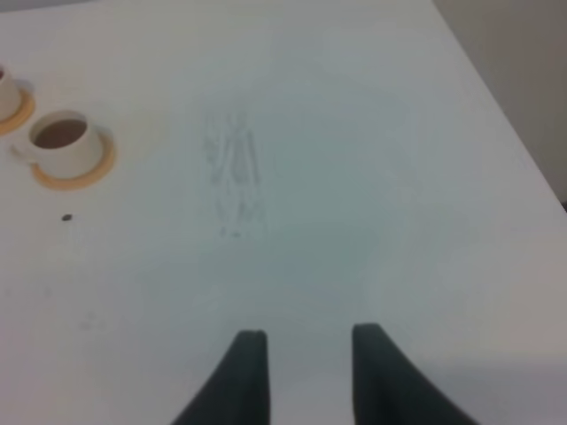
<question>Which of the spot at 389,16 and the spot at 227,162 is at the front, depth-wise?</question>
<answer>the spot at 227,162</answer>
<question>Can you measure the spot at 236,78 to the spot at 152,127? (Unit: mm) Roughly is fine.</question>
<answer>108 millimeters</answer>
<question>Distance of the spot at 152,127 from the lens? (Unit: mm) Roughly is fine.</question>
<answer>521 millimeters</answer>
